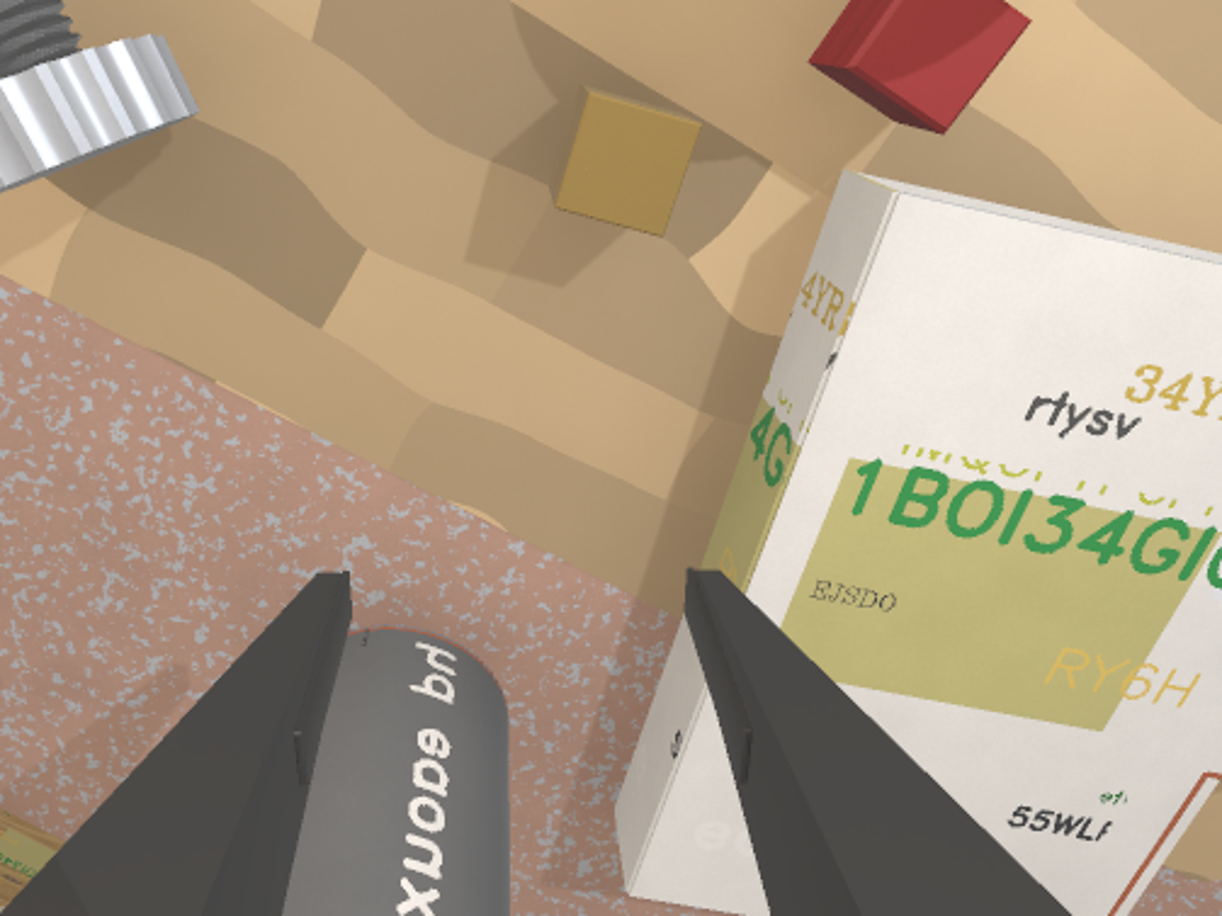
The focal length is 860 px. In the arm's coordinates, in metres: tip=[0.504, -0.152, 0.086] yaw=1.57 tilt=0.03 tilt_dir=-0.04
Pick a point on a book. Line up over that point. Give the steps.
Book: at (994, 540)
Where the gripper would land: (510, 298)
Offset right in the picture ≈ 0.111 m
Offset up in the picture ≈ -0.050 m
Picture right, in the arm's axes = (cos(yaw), sin(yaw)) = (cos(1.57), sin(1.57)) = (0.001, 1.000)
Picture up, in the arm's axes = (-sin(yaw), cos(yaw)) = (-1.000, 0.001)
Move = offset right × picture right + offset up × picture up = 0.111 × (0.001, 1.000) + (-0.050) × (-1.000, 0.001) = (0.050, 0.111) m
New position = tip + move = (0.504, -0.152) + (0.050, 0.111) = (0.554, -0.041) m
Length of the move = √(0.050² + 0.111²) = 0.122 m
Lined up already (within 0.02 m)? 0.122 ≥ 0.02, so no
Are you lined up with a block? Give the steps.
Block: at (623, 161)
Where the gripper would land: (510, 298)
Offset right in the picture ≈ 0.023 m
Offset up in the picture ≈ 0.036 m
Picture right, in the arm's axes = (cos(yaw), sin(yaw)) = (cos(1.57), sin(1.57)) = (0.001, 1.000)
Picture up, in the arm's axes = (-sin(yaw), cos(yaw)) = (-1.000, 0.001)
Move = offset right × picture right + offset up × picture up = 0.023 × (0.001, 1.000) + 0.036 × (-1.000, 0.001) = (-0.036, 0.023) m
New position = tip + move = (0.504, -0.152) + (-0.036, 0.023) = (0.468, -0.129) m
Length of the move = √((-0.036)² + 0.023²) = 0.043 m
Lined up (within 0.02 m)? 0.043 ≥ 0.02, so no
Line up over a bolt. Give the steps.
Bolt: at (23, 37)
Where the gripper would land: (510, 298)
Offset right in the picture ≈ -0.089 m
Offset up in the picture ≈ 0.062 m
Picture right, in the arm's axes = (cos(yaw), sin(yaw)) = (cos(1.57), sin(1.57)) = (0.001, 1.000)
Picture up, in the arm's axes = (-sin(yaw), cos(yaw)) = (-1.000, 0.001)
Move = offset right × picture right + offset up × picture up = -0.089 × (0.001, 1.000) + 0.062 × (-1.000, 0.001) = (-0.062, -0.089) m
New position = tip + move = (0.504, -0.152) + (-0.062, -0.089) = (0.442, -0.241) m
Length of the move = √((-0.062)² + (-0.089)²) = 0.108 m
Lined up already (within 0.02 m)? 0.108 ≥ 0.02, so no
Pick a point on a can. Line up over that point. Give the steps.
Can: at (406, 790)
Where the gripper would land: (510, 298)
Offset right in the picture ≈ -0.024 m
Offset up in the picture ≈ -0.094 m
Picture right, in the arm's axes = (cos(yaw), sin(yaw)) = (cos(1.57), sin(1.57)) = (0.001, 1.000)
Picture up, in the arm's axes = (-sin(yaw), cos(yaw)) = (-1.000, 0.001)
Move = offset right × picture right + offset up × picture up = -0.024 × (0.001, 1.000) + (-0.094) × (-1.000, 0.001) = (0.094, -0.024) m
New position = tip + move = (0.504, -0.152) + (0.094, -0.024) = (0.598, -0.176) m
Length of the move = √(0.094² + (-0.024)²) = 0.097 m
Lined up already (within 0.02 m)? 0.097 ≥ 0.02, so no
